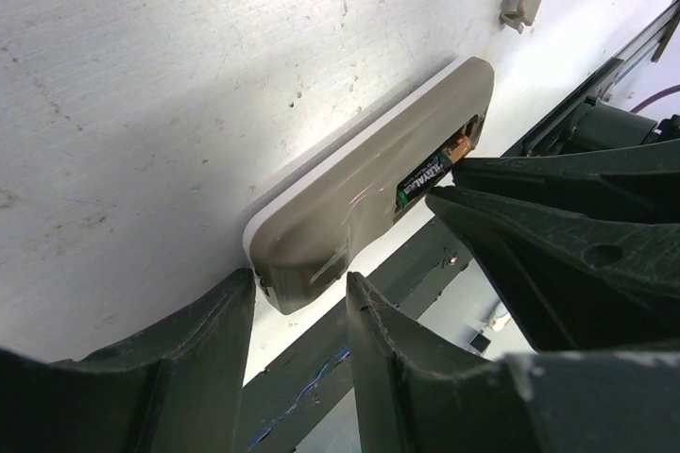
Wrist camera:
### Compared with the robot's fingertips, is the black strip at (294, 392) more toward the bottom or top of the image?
bottom

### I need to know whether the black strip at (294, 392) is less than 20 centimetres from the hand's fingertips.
yes

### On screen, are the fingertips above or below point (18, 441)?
above

